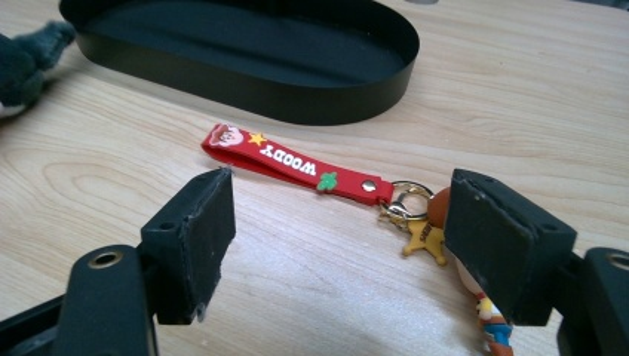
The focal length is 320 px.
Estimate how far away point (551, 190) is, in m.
0.18
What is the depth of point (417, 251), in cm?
15.5
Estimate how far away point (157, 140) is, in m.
0.20
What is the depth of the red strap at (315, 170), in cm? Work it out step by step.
Real size ≈ 10.6 cm
Edges: (208, 138), (391, 193)
Size in the image = √((391 - 208)² + (193 - 138)²) = 191 px
Depth = focal length · real size / size in the image = 320 · 10.6 / 191 = 17.8 cm
